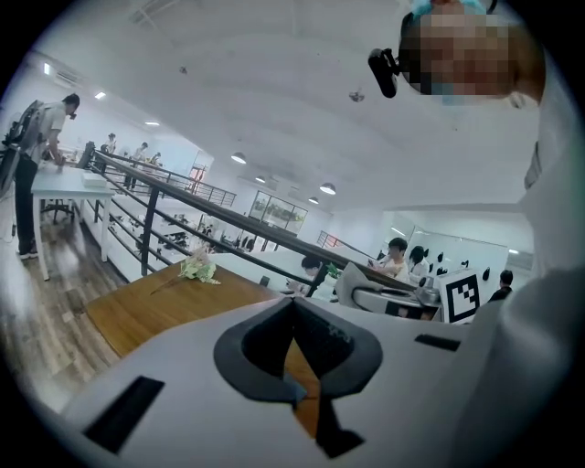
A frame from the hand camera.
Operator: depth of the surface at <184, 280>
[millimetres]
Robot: 464 millimetres
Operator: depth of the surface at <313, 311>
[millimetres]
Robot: 85 millimetres
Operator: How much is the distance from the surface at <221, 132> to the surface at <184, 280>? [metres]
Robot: 5.102 metres
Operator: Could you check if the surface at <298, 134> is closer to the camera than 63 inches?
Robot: Nope
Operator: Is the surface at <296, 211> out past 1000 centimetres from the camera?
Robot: Nope
